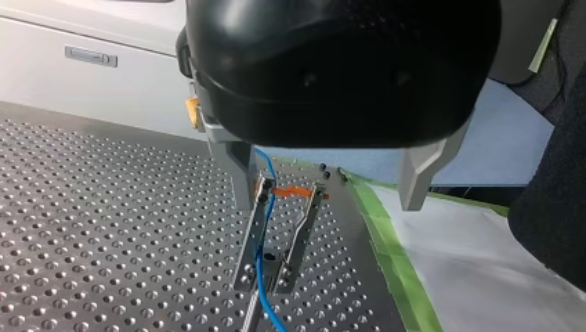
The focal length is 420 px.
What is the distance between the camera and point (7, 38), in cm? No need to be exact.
96
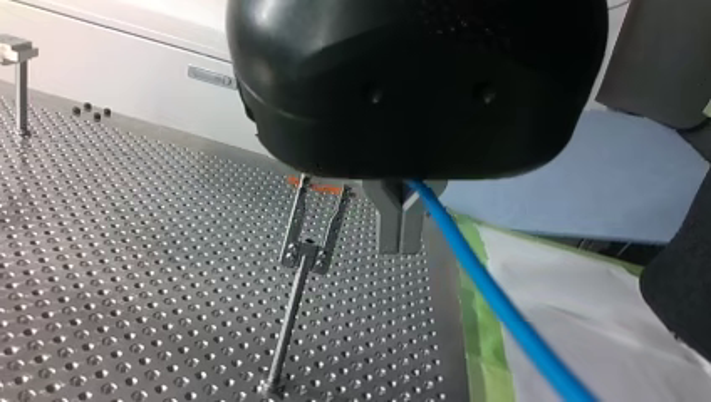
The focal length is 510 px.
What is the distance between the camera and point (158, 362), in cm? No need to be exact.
36
